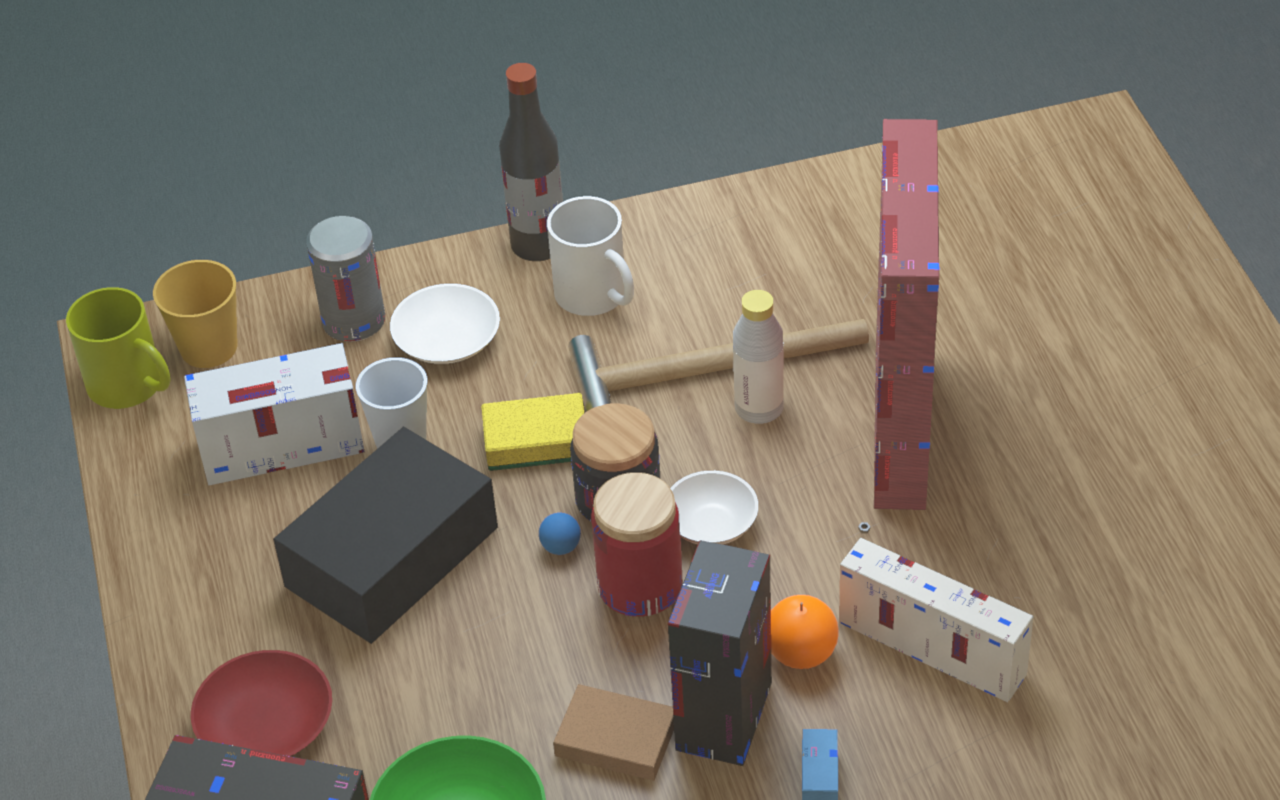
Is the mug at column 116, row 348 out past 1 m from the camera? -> Yes.
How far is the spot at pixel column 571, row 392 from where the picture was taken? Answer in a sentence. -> The spot at pixel column 571, row 392 sits about 2.48 m away.
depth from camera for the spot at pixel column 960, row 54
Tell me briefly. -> Somewhere near 4.09 m.
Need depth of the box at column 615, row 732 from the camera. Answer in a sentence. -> It's about 2.16 m away.
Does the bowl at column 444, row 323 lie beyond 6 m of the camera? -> No.
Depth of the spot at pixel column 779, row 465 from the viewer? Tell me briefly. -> Roughly 2.40 m.
